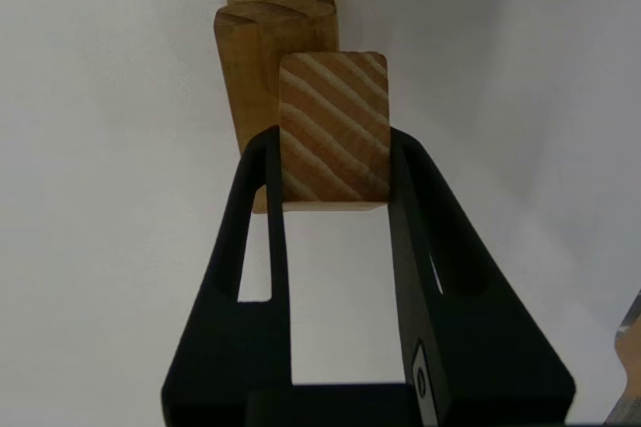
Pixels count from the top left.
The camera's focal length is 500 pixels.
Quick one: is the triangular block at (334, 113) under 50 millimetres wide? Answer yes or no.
Yes.

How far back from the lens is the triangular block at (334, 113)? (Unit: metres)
~0.109 metres.

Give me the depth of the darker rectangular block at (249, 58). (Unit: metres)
~0.115 metres.

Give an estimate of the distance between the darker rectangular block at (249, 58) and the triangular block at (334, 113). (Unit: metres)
~0.024 metres.

